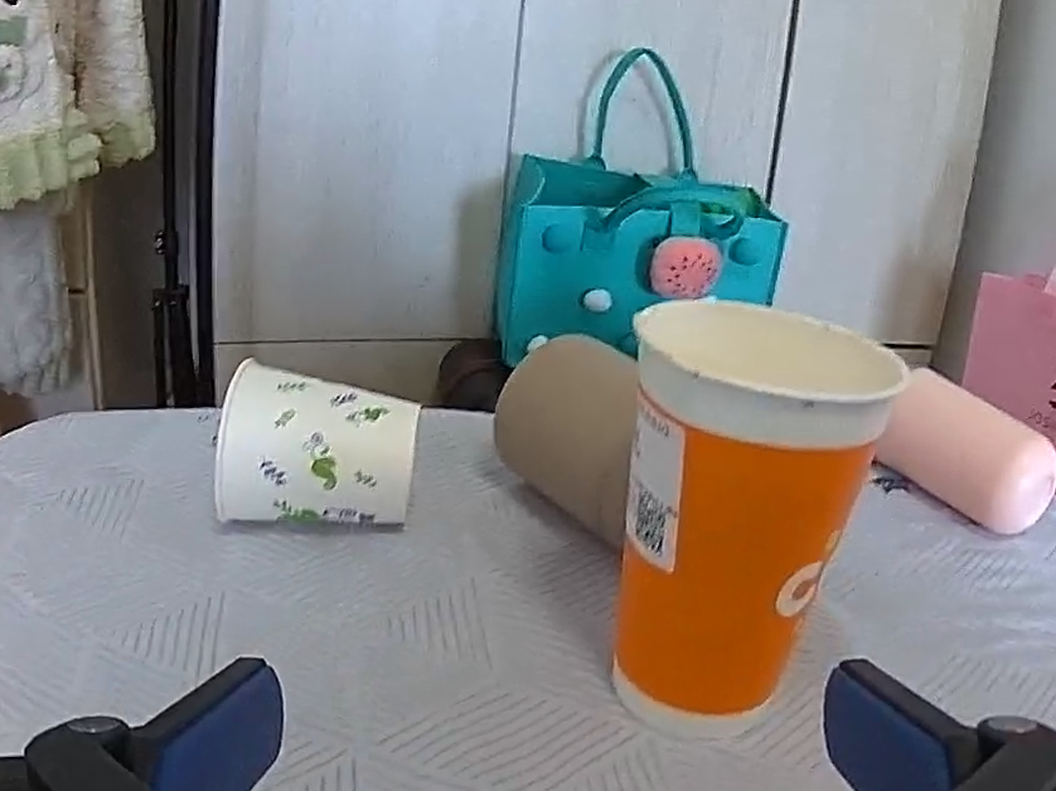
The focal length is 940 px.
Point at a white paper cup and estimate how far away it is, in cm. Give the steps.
Pixel: (304, 450)
Opposite edges: (218, 437), (412, 461)
Apparent span = sqrt((412 - 218)^2 + (461 - 437)^2) = 195 px
Actual span: about 8.1 cm
Depth = focal length * actual span / apparent span = 940 * 8.1 / 195 = 39.0 cm
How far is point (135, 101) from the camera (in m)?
0.88
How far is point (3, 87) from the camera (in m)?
0.63
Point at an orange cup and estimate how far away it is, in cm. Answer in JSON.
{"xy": [766, 409], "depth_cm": 25.3}
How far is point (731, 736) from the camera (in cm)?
31.8
